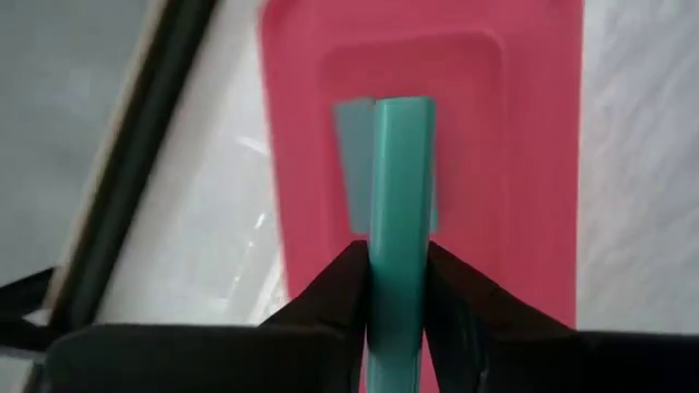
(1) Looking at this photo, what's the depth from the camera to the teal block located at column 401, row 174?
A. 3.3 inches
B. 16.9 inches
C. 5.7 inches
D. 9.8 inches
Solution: A
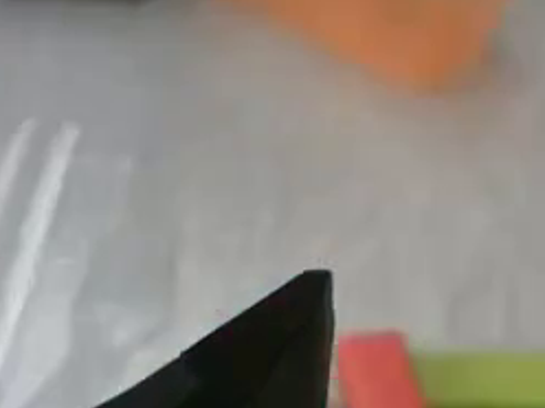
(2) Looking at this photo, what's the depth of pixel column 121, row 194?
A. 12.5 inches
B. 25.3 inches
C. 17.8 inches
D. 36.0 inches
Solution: A
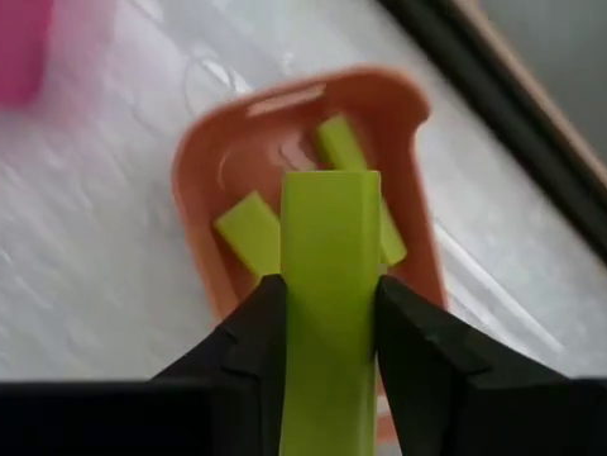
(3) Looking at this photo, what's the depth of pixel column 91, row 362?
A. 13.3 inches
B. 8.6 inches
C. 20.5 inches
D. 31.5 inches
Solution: B
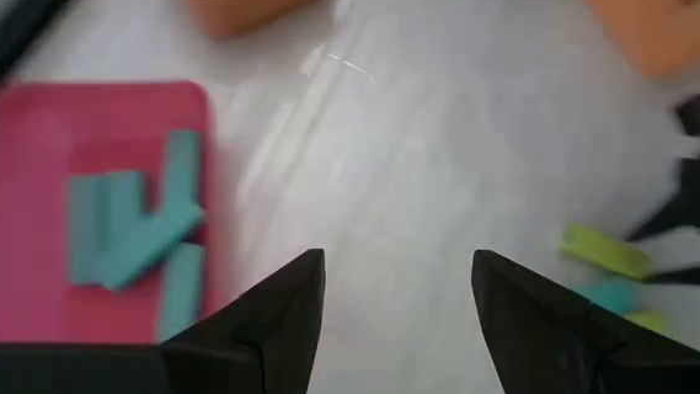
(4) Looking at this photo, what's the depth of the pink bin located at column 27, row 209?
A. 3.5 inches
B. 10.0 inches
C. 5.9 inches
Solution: B
